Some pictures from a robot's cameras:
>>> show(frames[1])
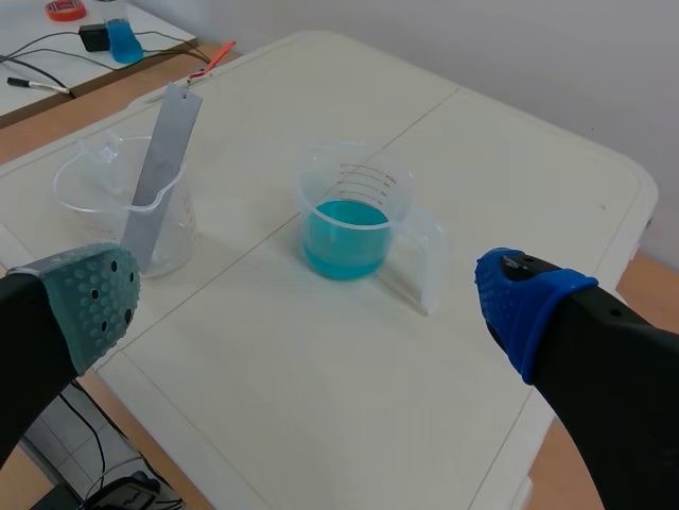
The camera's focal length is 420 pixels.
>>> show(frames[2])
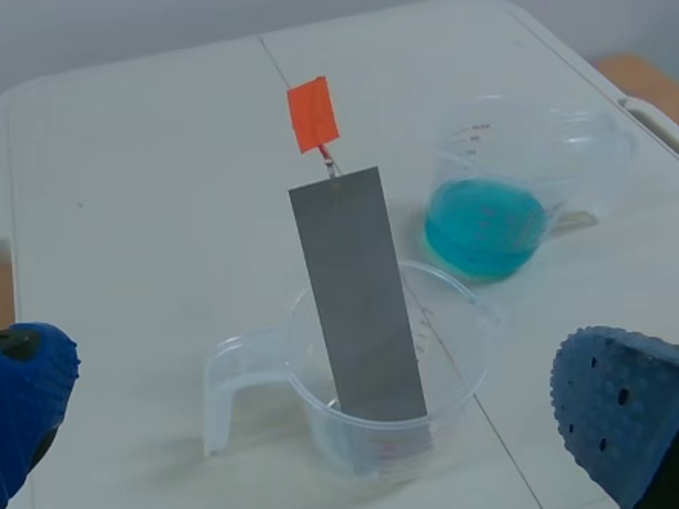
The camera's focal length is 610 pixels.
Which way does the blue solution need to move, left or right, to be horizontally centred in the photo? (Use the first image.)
Right.
